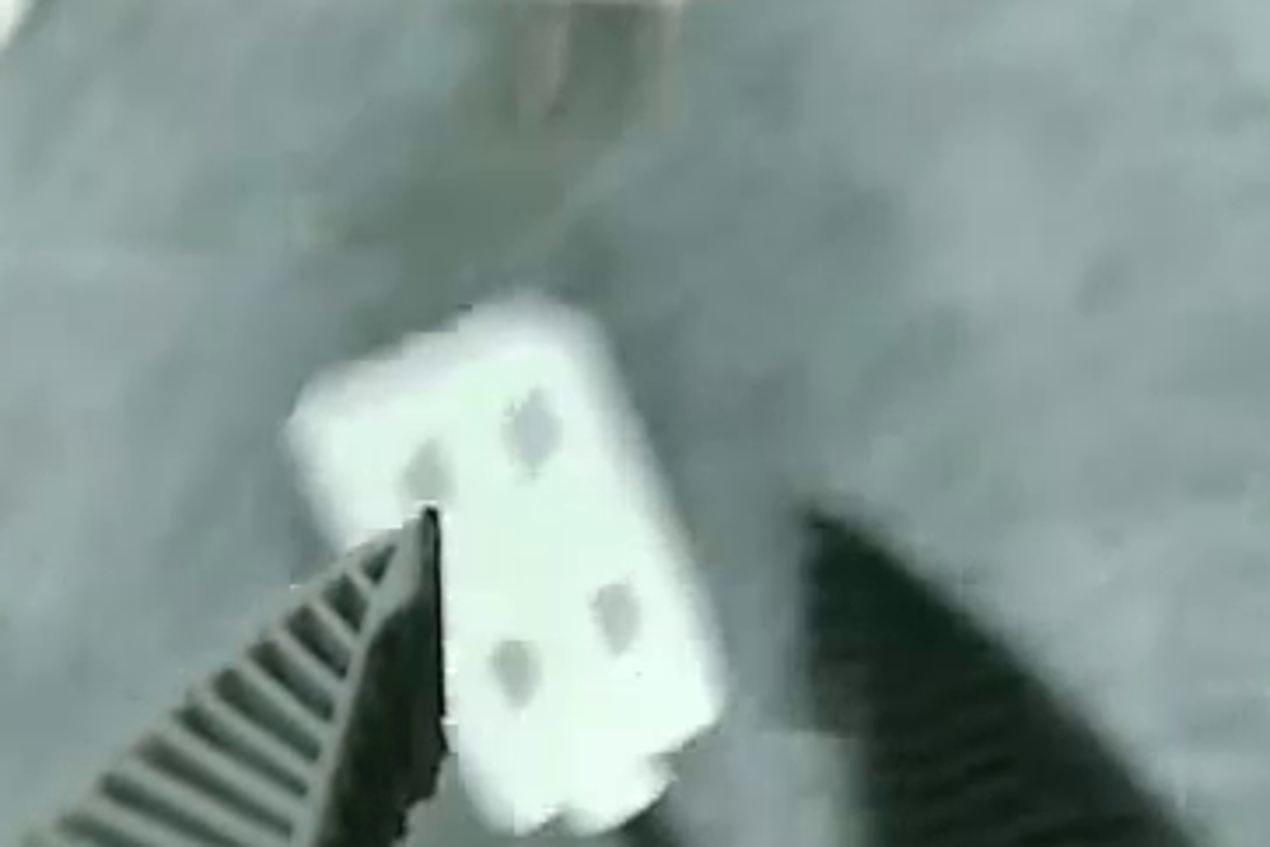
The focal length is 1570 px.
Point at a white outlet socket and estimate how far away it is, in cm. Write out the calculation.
Pixel: (509, 561)
Edges: (417, 332), (630, 816)
Size in the image = √((630 - 417)² + (816 - 332)²) = 529 px
Real size ≈ 5.5 cm
Distance = focal length × real size / size in the image = 1570 × 5.5 / 529 = 16.3 cm
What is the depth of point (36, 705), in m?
0.159
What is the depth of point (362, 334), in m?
0.169
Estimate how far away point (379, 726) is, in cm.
10.5
